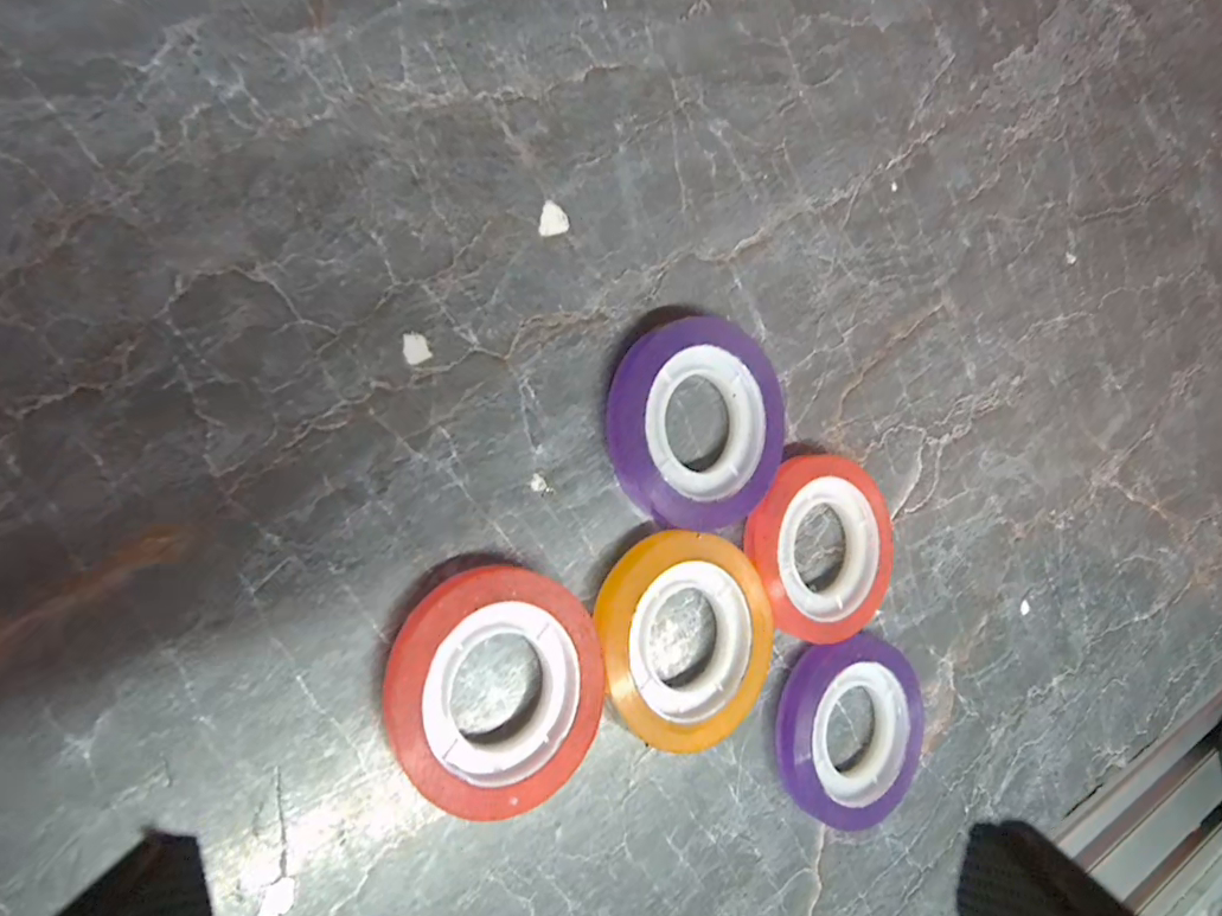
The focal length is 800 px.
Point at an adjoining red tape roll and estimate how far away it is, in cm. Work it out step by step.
Position in the image: (480, 777)
Edges: (384, 693), (602, 693)
Span in the image = 602 - 384 = 218 px
True span ≈ 5.4 cm
Distance from the camera = focal length × true span / span in the image = 800 × 5.4 / 218 = 19.8 cm
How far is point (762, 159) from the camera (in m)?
0.239
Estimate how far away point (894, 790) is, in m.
0.244
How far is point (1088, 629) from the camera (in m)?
0.305
